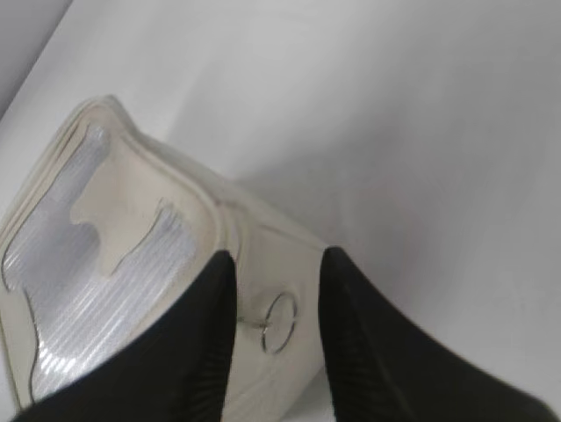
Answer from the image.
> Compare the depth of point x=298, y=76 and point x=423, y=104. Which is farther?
Point x=298, y=76.
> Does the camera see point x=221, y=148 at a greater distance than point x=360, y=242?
Yes.
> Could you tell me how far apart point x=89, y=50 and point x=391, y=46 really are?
364 mm.
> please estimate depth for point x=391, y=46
305 mm.
